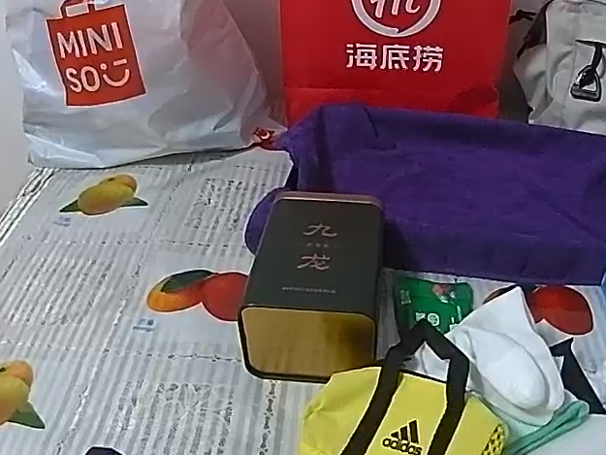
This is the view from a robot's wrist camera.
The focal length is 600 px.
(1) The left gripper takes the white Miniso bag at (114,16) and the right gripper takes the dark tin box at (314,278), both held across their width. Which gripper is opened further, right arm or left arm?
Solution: left arm
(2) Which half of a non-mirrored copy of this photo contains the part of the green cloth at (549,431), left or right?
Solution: right
